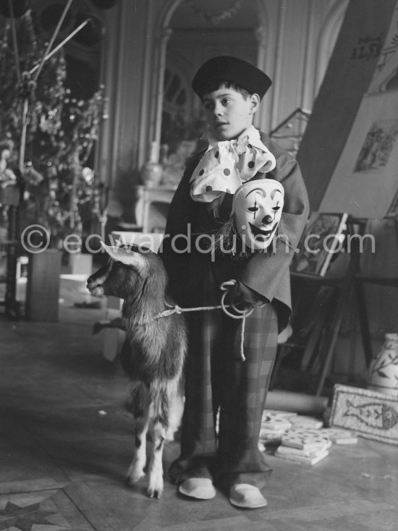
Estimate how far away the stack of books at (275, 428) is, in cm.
292.2
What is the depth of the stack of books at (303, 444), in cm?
271.3
